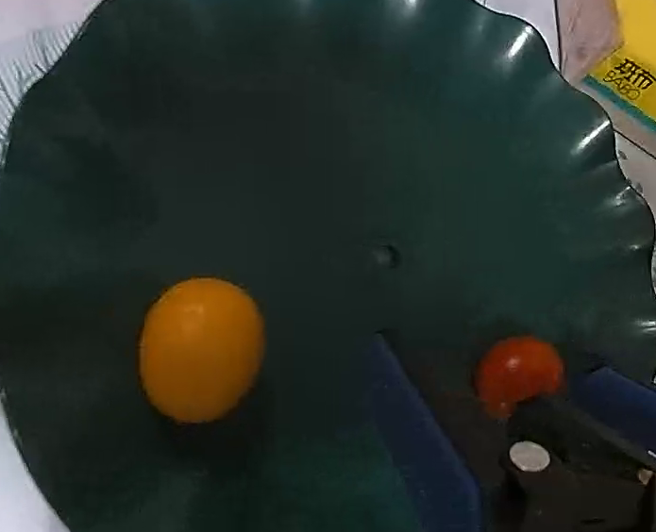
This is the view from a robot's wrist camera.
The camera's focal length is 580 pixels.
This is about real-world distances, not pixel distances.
the spot at pixel (514, 508) → the spot at pixel (587, 259) length = 0.164 m.
the spot at pixel (204, 118) → the spot at pixel (379, 207) length = 0.065 m.
the spot at pixel (248, 523) → the spot at pixel (19, 431) length = 0.067 m.
distance camera to the spot at pixel (248, 523) = 0.148 m.
the spot at pixel (587, 259) depth (from camera) = 0.219 m.
larger camera distance the spot at pixel (59, 448) or the spot at pixel (514, 508) = The spot at pixel (59, 448).
